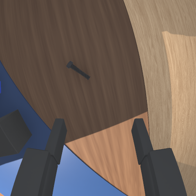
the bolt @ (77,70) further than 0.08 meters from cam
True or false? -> true
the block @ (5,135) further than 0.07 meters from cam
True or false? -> true
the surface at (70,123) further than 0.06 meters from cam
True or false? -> true
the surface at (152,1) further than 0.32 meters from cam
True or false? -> true
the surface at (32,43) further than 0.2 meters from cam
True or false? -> false
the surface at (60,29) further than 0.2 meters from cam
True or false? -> false
